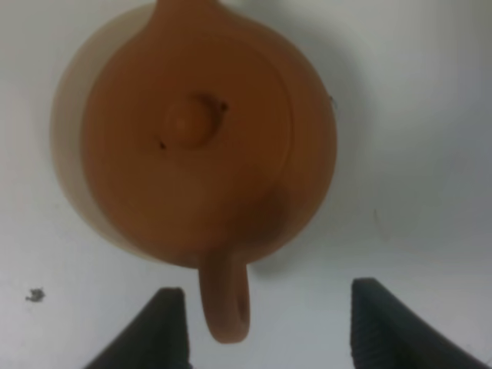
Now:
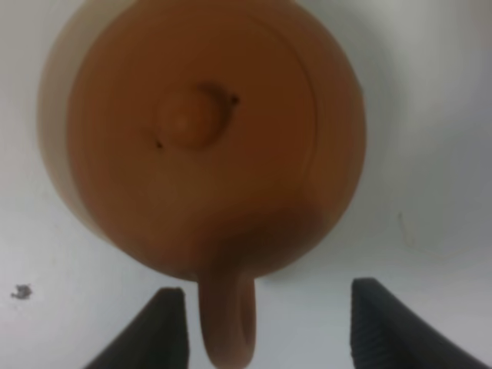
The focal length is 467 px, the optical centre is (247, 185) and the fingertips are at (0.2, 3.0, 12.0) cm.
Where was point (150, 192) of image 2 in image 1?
[155, 185]
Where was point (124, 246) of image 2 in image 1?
[131, 237]
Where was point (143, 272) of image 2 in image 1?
[145, 270]
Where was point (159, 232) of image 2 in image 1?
[163, 219]
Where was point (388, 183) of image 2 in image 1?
[362, 182]
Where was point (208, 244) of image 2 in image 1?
[207, 227]
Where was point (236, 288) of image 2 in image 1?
[231, 267]
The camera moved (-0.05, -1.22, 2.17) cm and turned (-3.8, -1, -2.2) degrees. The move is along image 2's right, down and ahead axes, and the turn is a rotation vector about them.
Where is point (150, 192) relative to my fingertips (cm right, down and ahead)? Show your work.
In image 1: (155, 185)
Lens distortion: small
With the camera's turn undone = (155, 185) rotated by (3.8, 1, 2.2) degrees = (164, 151)
Parallax in y = 151 − 192 = -41 px
Pixels from centre = 151 − 185 = -34 px
Depth = (focal length × move down − pixels from centre × move ahead) / parallax = (467 × (-1.22) − (-34) × 2.17) / (-41) = (-569.74 − (-73.78)) / (-41) = -495.96 / (-41) = 12.1 cm
Right of the camera = (x − centre x) × depth / focal length = (150 − 247) × 12.1 / 467 = -2.5 cm
Down from the camera = (y − centre y) × depth / focal length = (192 − 185) × 12.1 / 467 = 0.2 cm
Offset = (right, down, depth) − fingertips = (-2.5, 0.2, 12.1) − (0.2, 3.0, 12.0) = (-2.7, -2.8, 0.1) cm
Between the fingers? no
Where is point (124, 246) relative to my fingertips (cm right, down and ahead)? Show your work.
In image 1: (131, 237)
Lens distortion: small
With the camera's turn undone = (131, 237) rotated by (3.8, 1, 2.2) degrees = (139, 201)
Parallax in y = 201 − 246 = -45 px
Pixels from centre = 201 − 185 = 16 px
Depth = (focal length × move down − pixels from centre × move ahead) / parallax = (467 × (-1.22) − 16 × 2.17) / (-45) = (-569.74 − 34.72) / (-45) = -604.46 / (-45) = 13.4 cm
Right of the camera = (x − centre x) × depth / focal length = (124 − 247) × 13.4 / 467 = -3.5 cm
Down from the camera = (y − centre y) × depth / focal length = (246 − 185) × 13.4 / 467 = 1.8 cm
Offset = (right, down, depth) − fingertips = (-3.5, 1.8, 13.4) − (0.2, 3.0, 12.0) = (-3.7, -1.2, 1.4) cm
Between the fingers? no
